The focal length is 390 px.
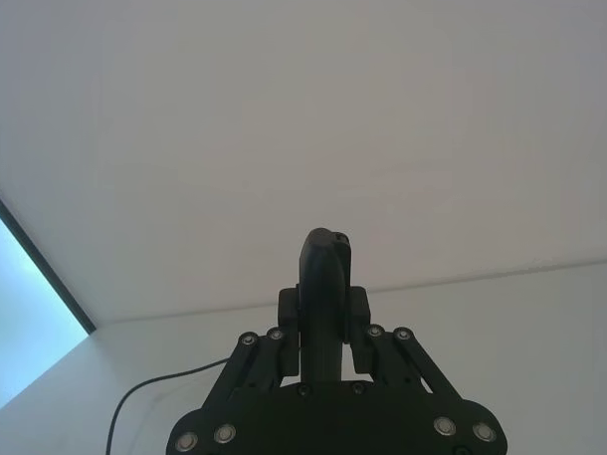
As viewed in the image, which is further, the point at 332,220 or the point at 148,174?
the point at 148,174

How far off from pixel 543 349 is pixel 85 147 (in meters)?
0.740

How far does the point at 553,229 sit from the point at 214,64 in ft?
1.564

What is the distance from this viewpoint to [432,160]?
476mm

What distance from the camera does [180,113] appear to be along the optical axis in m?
0.580

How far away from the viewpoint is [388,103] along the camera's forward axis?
46.1cm

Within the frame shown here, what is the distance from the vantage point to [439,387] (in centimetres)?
12.2

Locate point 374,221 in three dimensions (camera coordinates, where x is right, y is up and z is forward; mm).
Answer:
(100, 8, 549)

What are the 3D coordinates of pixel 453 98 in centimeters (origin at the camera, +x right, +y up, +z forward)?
(16.7, 14.5, 43.3)

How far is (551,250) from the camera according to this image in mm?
474

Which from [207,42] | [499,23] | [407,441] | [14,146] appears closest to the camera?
[407,441]

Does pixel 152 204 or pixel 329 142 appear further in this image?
pixel 152 204

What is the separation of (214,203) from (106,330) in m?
0.465

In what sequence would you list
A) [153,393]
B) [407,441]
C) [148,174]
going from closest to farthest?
[407,441] → [153,393] → [148,174]

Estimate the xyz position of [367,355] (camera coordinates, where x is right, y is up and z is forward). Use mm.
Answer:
(24, -48, 147)

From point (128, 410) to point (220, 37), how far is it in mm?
536

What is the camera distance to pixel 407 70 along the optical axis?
17.18 inches

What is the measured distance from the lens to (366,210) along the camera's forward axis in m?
0.544

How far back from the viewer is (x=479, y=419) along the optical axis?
0.102 m

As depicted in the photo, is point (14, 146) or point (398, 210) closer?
point (398, 210)

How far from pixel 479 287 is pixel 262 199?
1.081ft

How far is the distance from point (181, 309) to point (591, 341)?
0.714m

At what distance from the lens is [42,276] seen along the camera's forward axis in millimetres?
951
